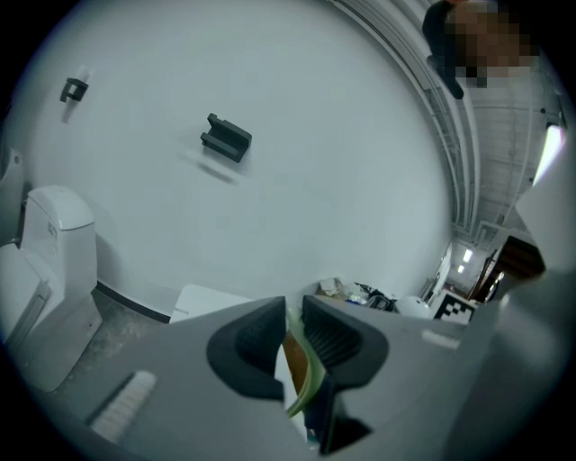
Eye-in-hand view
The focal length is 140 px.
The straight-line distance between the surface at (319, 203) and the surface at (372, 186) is 38.8cm.
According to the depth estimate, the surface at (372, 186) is 74.1cm from the camera.
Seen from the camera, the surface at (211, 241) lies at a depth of 56.2cm.
